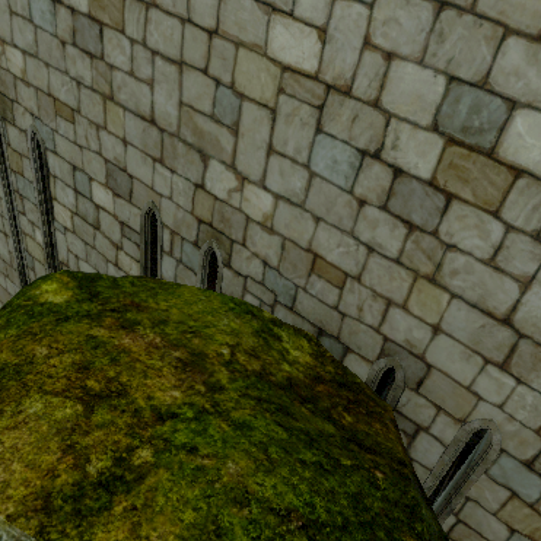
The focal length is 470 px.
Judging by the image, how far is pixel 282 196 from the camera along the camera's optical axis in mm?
4276

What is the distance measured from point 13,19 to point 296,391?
18.2 feet

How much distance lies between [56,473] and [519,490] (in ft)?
11.7

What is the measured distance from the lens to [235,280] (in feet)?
16.8

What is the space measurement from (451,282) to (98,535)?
2.74 meters

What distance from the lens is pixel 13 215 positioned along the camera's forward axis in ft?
26.8

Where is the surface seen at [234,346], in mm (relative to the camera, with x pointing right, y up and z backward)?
(-226, -520, -3191)

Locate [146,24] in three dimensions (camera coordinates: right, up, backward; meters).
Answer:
(-1.08, 2.23, -4.63)

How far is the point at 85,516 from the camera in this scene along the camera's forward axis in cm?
199

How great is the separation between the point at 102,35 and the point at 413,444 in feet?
16.6

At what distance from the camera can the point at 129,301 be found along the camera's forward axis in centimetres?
343

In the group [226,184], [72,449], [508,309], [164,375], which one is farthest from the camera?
[226,184]

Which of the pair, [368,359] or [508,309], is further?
[368,359]

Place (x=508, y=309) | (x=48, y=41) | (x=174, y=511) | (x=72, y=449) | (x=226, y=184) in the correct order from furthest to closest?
(x=48, y=41), (x=226, y=184), (x=508, y=309), (x=72, y=449), (x=174, y=511)

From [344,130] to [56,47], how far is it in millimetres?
3781

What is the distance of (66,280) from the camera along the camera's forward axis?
3.52 meters

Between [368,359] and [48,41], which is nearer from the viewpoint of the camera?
[368,359]

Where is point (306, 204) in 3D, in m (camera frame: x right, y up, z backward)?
(0.34, 0.56, -4.12)

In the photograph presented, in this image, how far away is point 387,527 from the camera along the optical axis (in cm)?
219

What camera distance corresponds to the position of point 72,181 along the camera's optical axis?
21.4ft

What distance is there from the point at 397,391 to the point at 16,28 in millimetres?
5891

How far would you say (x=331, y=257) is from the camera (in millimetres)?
4126

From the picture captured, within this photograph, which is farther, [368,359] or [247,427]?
[368,359]
